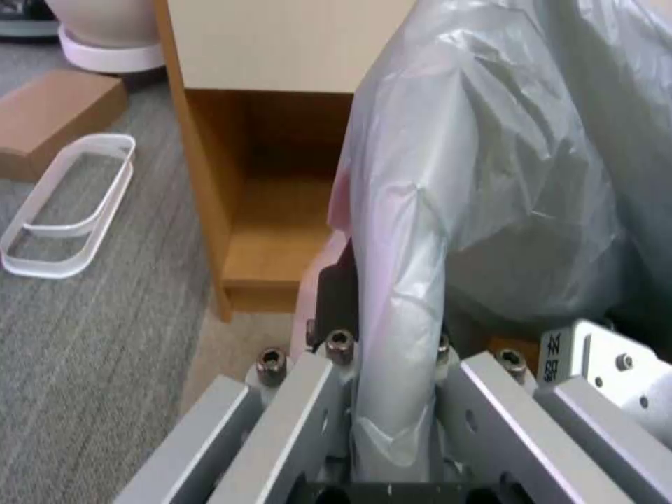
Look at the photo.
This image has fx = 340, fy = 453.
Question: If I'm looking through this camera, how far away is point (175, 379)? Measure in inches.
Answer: 18 inches

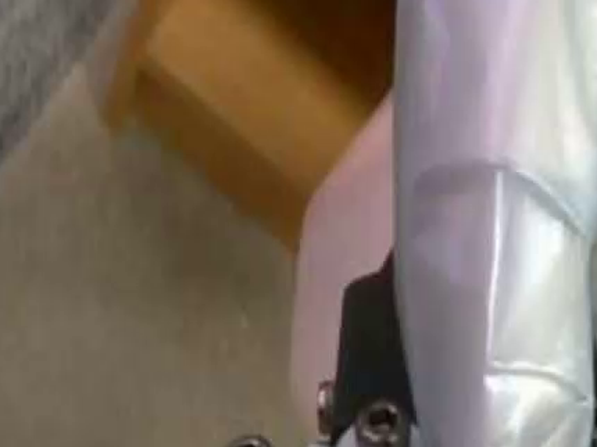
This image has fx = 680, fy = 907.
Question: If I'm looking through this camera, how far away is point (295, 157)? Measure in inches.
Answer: 18 inches

